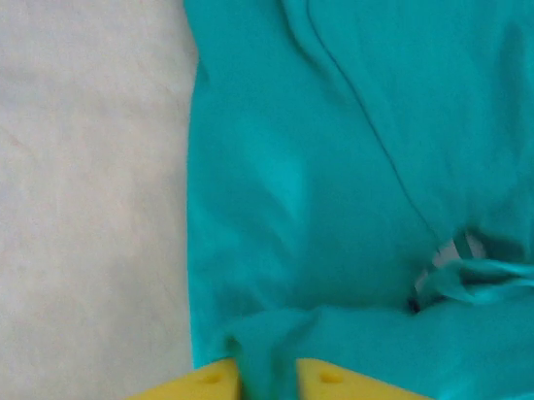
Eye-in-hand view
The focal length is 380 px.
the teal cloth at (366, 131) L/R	Right.
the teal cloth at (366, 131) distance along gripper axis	0.087 meters.
